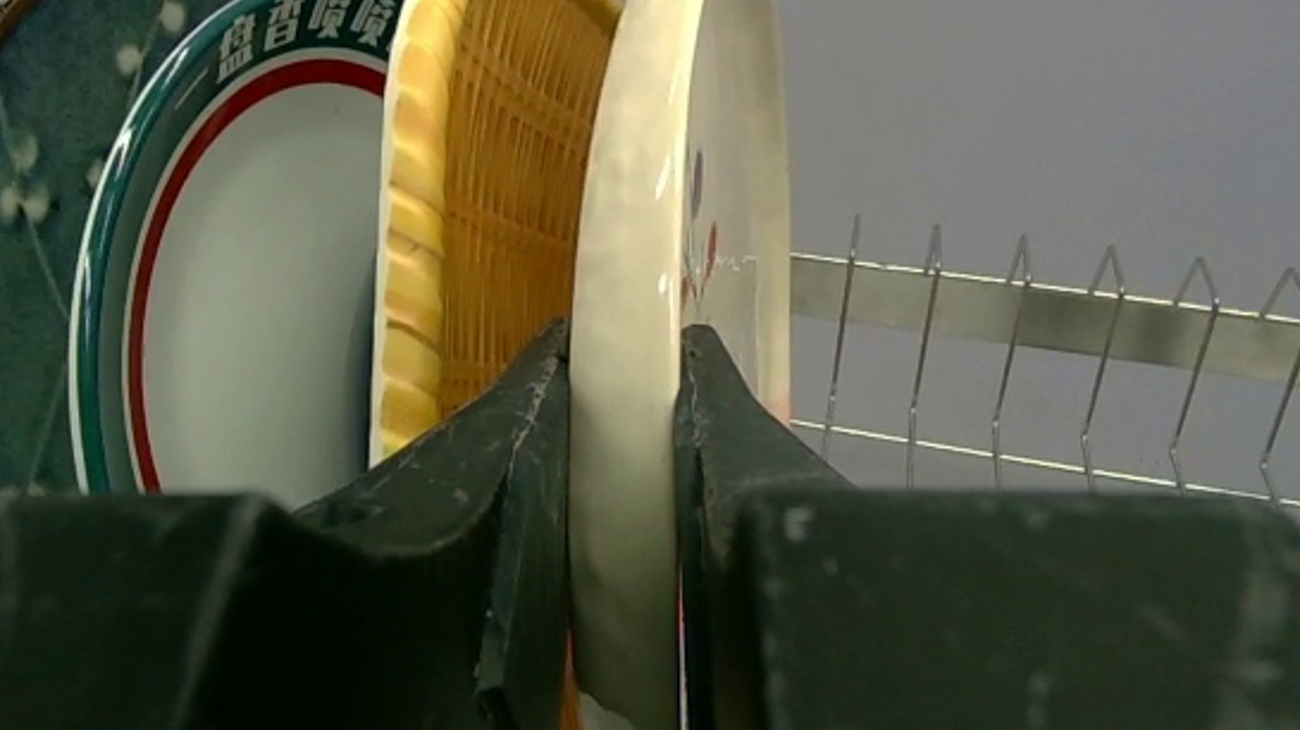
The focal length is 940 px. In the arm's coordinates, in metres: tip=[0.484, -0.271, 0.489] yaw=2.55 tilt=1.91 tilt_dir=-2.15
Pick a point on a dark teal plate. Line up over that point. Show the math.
Dark teal plate: at (29, 110)
Where the gripper would land: (632, 343)
Gap right in the picture: about -0.120 m
Gap up in the picture: about 0.048 m
Picture right, in the arm's axes = (cos(yaw), sin(yaw)) = (cos(2.55), sin(2.55)) = (-0.830, 0.558)
Picture up, in the arm's axes = (-sin(yaw), cos(yaw)) = (-0.558, -0.830)
Move = gap right * picture right + gap up * picture up = -0.120 * (-0.830, 0.558) + 0.048 * (-0.558, -0.830) = (0.073, -0.107) m
Goal = tip + move = (0.484, -0.271) + (0.073, -0.107) = (0.557, -0.378) m
Length of the move = sqrt(0.073^2 + (-0.107)^2) = 0.130 m
Lined up before the move (within 0.02 m)? 0.130 >= 0.02, so no
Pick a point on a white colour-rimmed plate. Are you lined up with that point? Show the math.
White colour-rimmed plate: at (220, 311)
Where the gripper would land: (632, 343)
Gap right in the picture: about -0.092 m
Gap up in the picture: about 0.048 m
Picture right, in the arm's axes = (cos(yaw), sin(yaw)) = (cos(2.55), sin(2.55)) = (-0.830, 0.558)
Picture up, in the arm's axes = (-sin(yaw), cos(yaw)) = (-0.558, -0.830)
Move = gap right * picture right + gap up * picture up = -0.092 * (-0.830, 0.558) + 0.048 * (-0.558, -0.830) = (0.050, -0.091) m
Goal = tip + move = (0.484, -0.271) + (0.050, -0.091) = (0.534, -0.362) m
Length of the move = sqrt(0.050^2 + (-0.091)^2) = 0.104 m
Lined up (within 0.02 m)? 0.104 >= 0.02, so no
